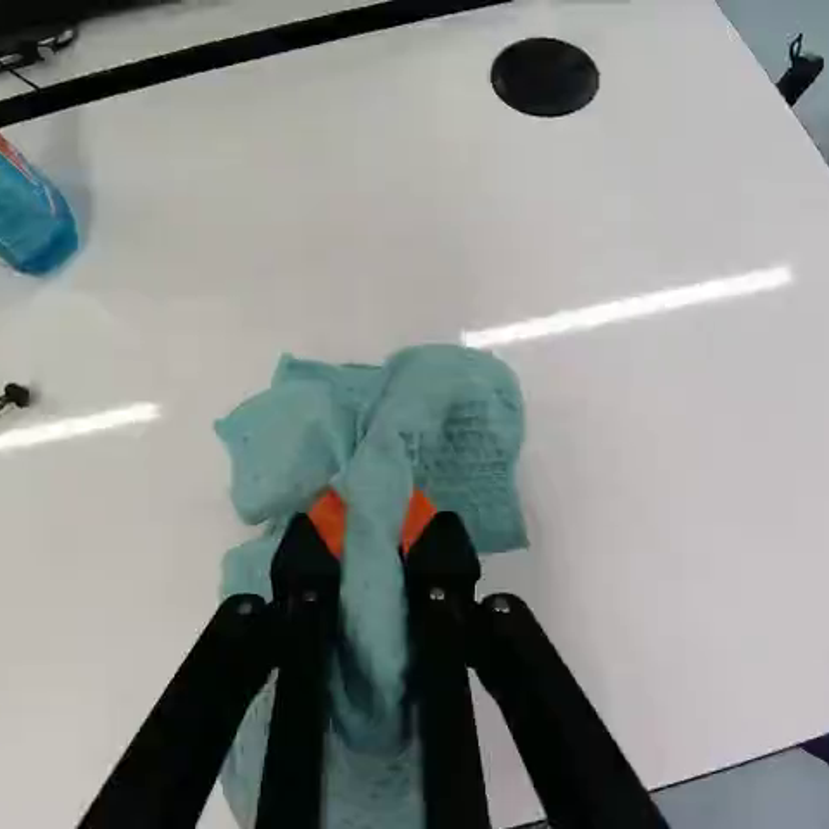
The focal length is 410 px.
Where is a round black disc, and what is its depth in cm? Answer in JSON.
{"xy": [544, 76], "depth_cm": 34.5}
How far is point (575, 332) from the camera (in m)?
0.289
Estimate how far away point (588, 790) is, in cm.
8.0
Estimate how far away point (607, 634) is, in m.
0.241
